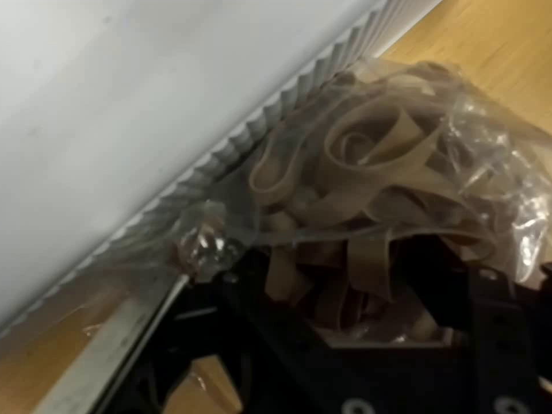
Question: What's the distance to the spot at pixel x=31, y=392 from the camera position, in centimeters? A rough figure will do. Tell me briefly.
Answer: Seen from the camera, the spot at pixel x=31, y=392 lies at a depth of 28 centimeters.

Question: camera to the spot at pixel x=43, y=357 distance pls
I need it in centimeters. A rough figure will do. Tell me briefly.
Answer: The spot at pixel x=43, y=357 has a depth from the camera of 27 centimeters.

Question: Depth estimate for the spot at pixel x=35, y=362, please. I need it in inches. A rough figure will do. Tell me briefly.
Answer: The spot at pixel x=35, y=362 sits 11 inches from the camera.

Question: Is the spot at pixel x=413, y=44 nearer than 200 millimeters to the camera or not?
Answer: No

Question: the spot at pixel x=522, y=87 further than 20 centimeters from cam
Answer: Yes

